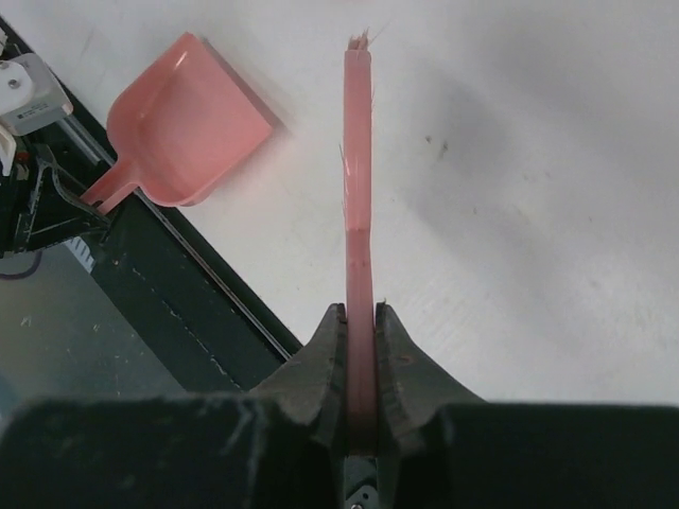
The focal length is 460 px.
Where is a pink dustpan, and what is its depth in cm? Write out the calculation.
Pixel: (187, 126)
Endpoints: (98, 209), (232, 78)
Apparent size = sqrt((232 - 98)^2 + (209 - 78)^2) = 187 px
Actual size: about 17.5 cm
Depth = focal length * actual size / apparent size = 460 * 17.5 / 187 = 43.0 cm
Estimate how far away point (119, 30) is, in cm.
49.7
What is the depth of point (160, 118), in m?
0.458
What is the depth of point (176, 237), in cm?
51.4
